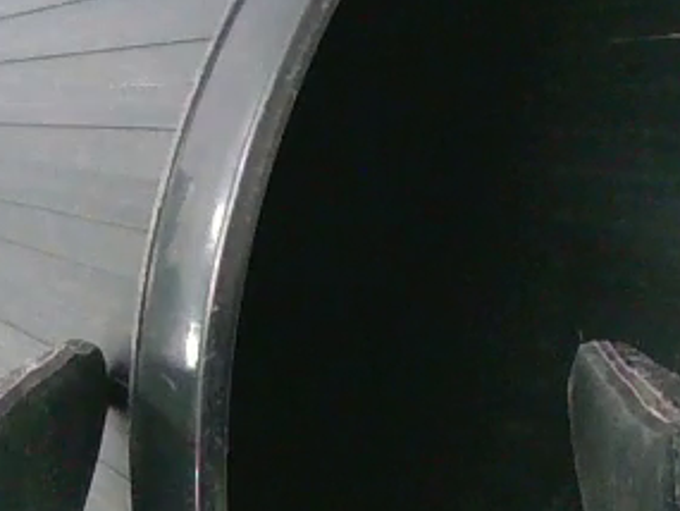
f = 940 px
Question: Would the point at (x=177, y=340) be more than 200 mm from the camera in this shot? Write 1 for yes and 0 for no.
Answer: 0

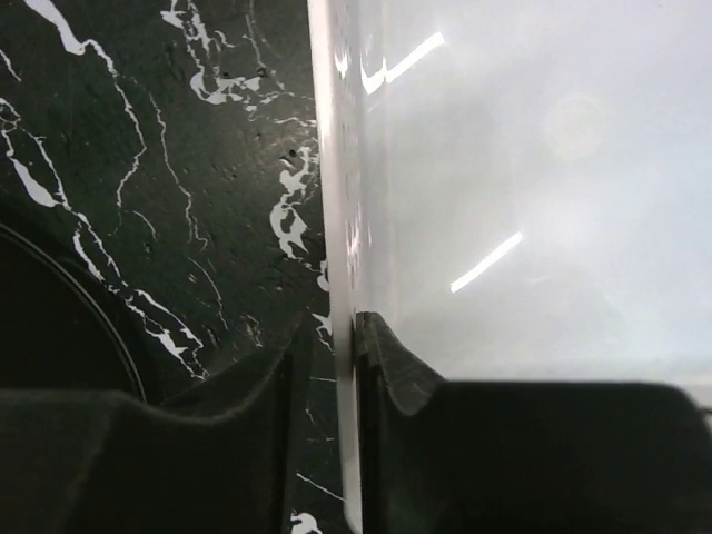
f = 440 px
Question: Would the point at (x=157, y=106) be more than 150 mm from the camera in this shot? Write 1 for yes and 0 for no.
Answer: 1

